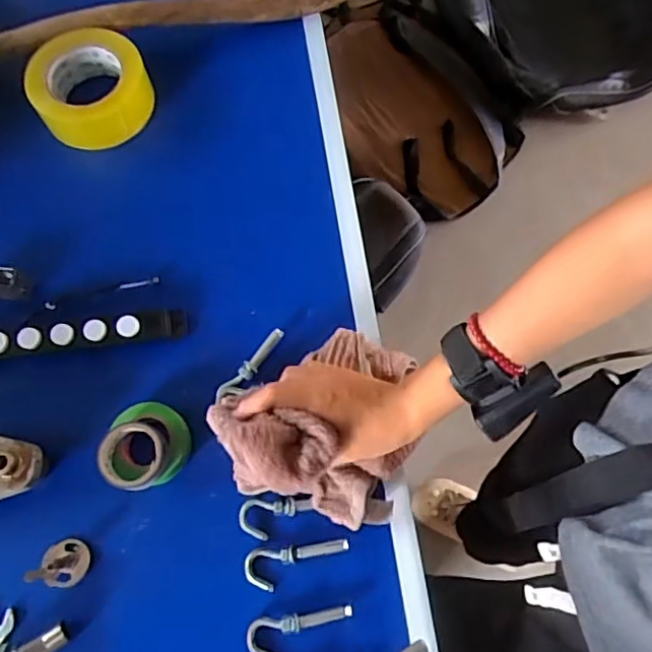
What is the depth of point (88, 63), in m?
0.621
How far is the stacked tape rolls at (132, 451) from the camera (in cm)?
52.7
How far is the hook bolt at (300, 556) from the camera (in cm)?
50.8
